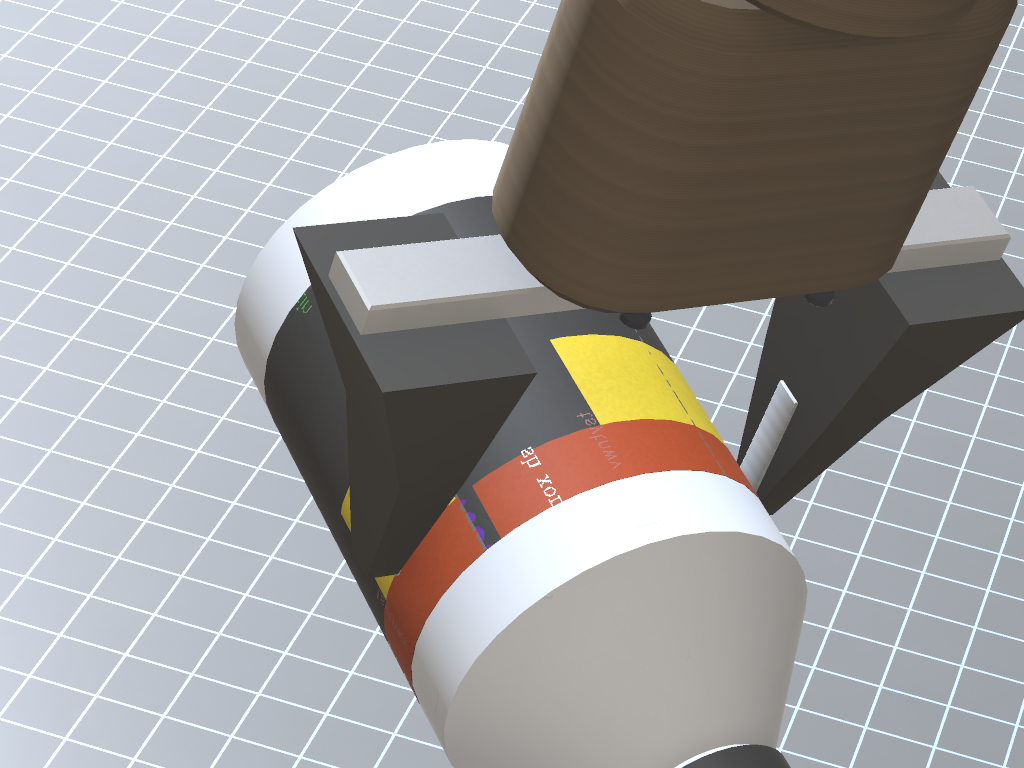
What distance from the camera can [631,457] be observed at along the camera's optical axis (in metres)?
0.528

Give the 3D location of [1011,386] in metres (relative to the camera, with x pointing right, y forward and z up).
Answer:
(0.170, 1.093, -0.001)

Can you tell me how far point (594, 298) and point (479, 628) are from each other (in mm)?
66

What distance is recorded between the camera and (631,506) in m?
0.521

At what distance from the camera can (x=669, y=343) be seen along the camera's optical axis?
42.99 inches

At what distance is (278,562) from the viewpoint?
3.171ft

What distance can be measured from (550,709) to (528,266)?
0.077m

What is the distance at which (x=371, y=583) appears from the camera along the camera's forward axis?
1.796 ft

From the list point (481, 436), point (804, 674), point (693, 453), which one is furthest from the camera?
point (804, 674)

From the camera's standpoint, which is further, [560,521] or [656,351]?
[656,351]

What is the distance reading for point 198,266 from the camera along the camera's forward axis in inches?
43.32

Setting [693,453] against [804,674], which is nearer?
[693,453]

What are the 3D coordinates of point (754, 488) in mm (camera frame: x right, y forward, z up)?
(42, 563, -18)

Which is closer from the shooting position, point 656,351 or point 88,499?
point 656,351

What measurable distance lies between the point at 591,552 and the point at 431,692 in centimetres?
3.9

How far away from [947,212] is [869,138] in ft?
0.193

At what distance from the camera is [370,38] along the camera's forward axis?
4.108ft

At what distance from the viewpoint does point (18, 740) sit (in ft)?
2.909

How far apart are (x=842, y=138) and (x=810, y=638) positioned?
0.503 meters

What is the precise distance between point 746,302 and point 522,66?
0.579 feet

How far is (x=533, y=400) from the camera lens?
53.4 cm

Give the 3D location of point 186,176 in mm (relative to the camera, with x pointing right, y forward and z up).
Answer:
(-116, 1150, 74)

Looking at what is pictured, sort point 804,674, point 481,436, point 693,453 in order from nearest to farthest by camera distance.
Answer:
point 481,436 → point 693,453 → point 804,674
